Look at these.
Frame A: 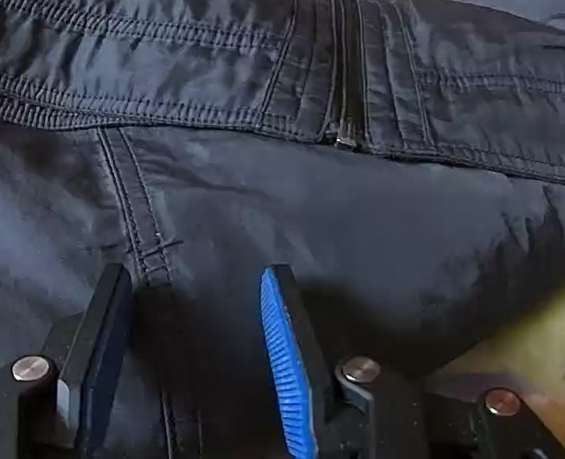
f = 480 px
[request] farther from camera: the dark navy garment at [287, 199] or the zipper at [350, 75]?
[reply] The zipper.
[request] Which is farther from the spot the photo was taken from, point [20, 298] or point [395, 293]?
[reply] Point [395, 293].
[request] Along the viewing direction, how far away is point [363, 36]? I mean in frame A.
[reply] Roughly 187 mm.
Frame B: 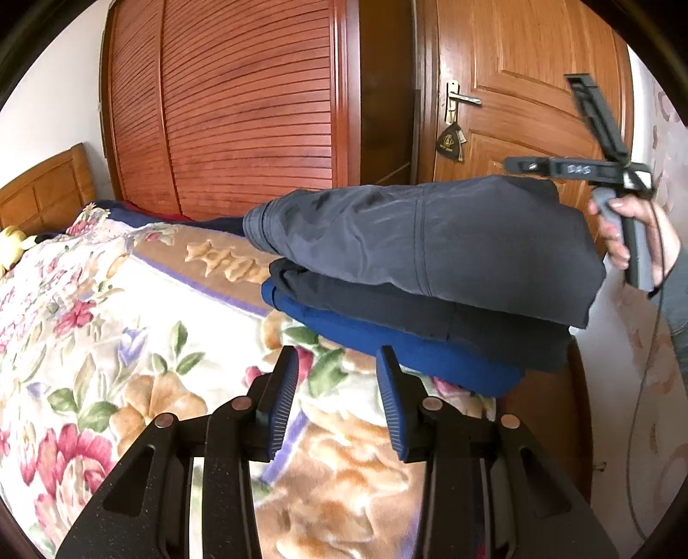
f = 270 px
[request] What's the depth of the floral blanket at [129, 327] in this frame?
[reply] Roughly 375 mm.
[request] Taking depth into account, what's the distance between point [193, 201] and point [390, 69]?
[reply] Roughly 724 mm.
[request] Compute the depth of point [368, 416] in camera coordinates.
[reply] Roughly 240 mm.
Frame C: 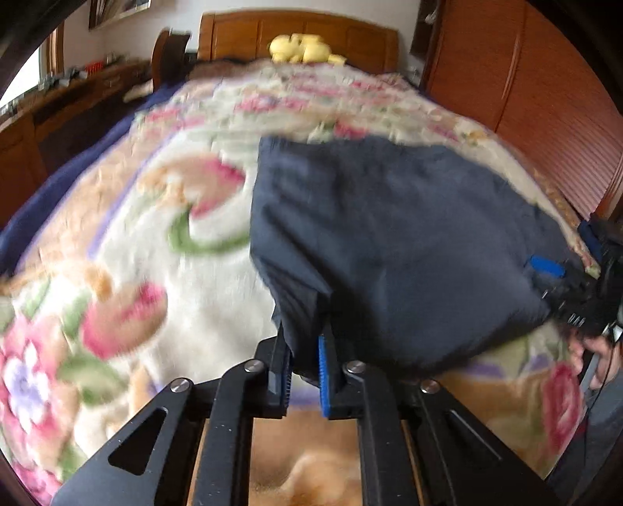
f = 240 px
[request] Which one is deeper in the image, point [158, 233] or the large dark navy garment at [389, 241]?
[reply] Point [158, 233].
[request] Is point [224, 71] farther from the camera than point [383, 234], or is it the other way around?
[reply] Point [224, 71].
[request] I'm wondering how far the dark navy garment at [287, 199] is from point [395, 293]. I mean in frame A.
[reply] Roughly 42 mm.
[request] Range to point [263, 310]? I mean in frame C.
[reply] Roughly 167 mm.
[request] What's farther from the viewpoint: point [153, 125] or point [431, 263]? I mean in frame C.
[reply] Point [153, 125].
